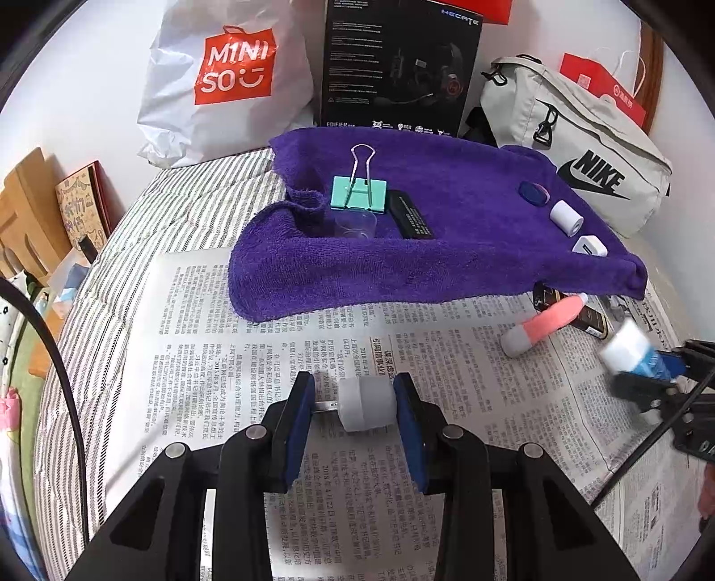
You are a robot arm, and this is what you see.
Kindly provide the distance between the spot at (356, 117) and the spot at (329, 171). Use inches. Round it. Best guess: 6 inches.
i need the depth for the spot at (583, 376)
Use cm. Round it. I'd estimate 13 centimeters.
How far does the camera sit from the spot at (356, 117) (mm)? It's about 315 millimeters away.
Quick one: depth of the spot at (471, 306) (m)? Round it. Somewhere near 0.16 meters.
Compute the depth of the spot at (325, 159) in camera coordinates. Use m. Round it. I'd estimate 0.24 meters.
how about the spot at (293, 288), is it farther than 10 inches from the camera no
